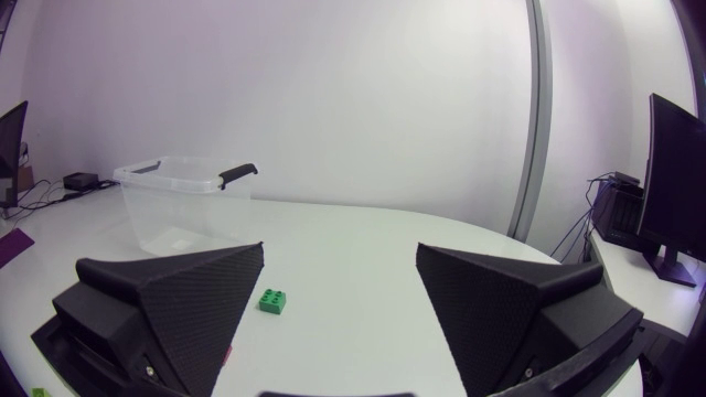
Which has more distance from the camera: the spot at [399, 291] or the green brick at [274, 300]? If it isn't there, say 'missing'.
spot at [399, 291]
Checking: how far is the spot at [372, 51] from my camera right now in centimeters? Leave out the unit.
69
